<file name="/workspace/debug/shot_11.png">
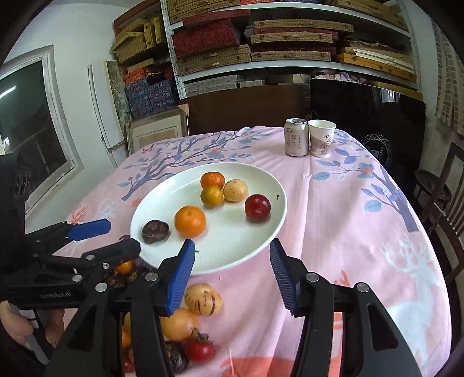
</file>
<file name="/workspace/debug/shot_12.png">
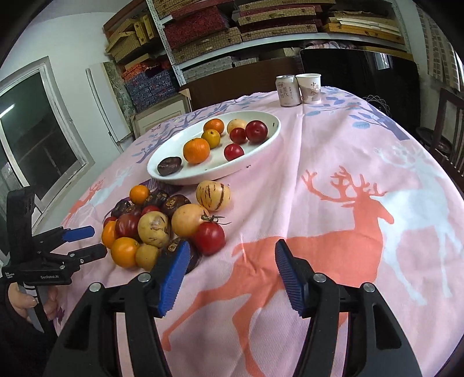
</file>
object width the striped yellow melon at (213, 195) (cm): 4.0
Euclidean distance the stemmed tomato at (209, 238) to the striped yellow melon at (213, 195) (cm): 5.1
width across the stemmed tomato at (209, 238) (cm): 3.0
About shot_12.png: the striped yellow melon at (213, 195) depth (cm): 19.1
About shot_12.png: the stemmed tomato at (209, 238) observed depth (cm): 15.8
